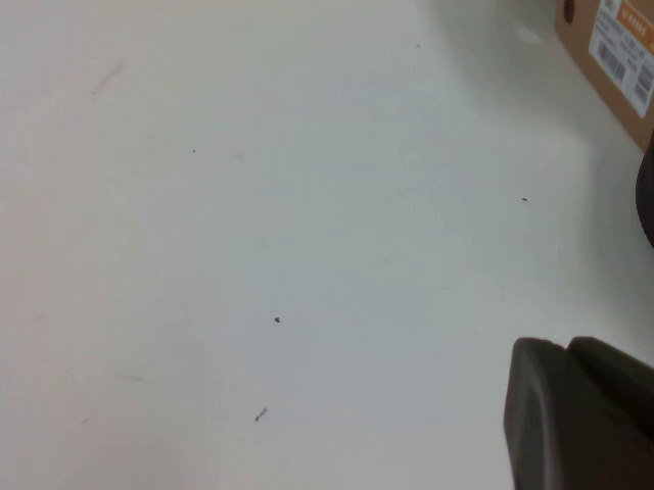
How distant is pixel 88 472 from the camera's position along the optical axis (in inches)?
9.50

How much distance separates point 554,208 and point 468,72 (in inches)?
4.06

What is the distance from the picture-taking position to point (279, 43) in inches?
14.88

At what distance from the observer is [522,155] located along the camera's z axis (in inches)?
12.60

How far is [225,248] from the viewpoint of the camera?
294 mm

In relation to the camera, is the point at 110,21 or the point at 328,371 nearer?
the point at 328,371

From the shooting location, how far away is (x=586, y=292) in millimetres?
277

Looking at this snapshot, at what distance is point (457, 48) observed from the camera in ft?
1.21

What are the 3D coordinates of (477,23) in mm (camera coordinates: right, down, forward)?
(95, -141, 382)

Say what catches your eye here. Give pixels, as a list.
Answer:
- box (613, 56)

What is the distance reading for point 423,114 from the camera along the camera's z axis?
339 mm

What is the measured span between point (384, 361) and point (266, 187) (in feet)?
0.37

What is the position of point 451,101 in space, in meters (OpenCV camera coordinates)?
(0.071, -0.084, 0.343)

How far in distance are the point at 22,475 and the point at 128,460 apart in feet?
0.14

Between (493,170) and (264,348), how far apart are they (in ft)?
0.49

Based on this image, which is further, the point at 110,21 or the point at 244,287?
the point at 110,21

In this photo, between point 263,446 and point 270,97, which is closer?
point 263,446

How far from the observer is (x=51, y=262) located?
0.29 m
